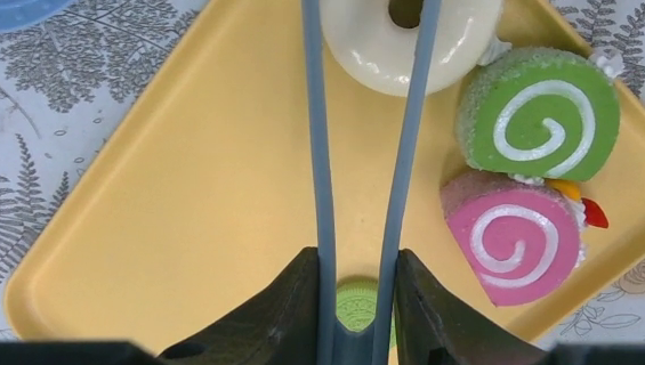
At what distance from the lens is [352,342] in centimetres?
13.4

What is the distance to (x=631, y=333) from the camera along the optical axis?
0.248 metres

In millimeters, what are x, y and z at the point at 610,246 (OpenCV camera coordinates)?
(140, 31, 229)

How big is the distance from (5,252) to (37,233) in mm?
25

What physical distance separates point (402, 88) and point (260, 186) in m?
0.088

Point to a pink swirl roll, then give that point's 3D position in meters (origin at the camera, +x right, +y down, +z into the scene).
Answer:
(513, 237), at (0.080, 0.023, 0.201)

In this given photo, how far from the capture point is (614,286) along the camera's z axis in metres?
0.240

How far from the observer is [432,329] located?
8.0cm

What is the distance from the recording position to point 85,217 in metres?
0.263

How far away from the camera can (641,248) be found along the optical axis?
8.69 inches

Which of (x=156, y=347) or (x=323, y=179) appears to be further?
(x=156, y=347)

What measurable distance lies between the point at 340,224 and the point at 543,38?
0.125 meters

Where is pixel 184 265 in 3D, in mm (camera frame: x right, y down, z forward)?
(-72, 44, 265)

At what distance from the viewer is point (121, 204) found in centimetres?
25.8

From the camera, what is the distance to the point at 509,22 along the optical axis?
0.666 feet

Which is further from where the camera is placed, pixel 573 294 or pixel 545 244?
pixel 573 294

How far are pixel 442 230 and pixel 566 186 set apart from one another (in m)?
0.063

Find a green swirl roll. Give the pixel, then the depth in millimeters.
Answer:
(539, 112), 182 millimeters

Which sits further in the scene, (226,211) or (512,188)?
(226,211)
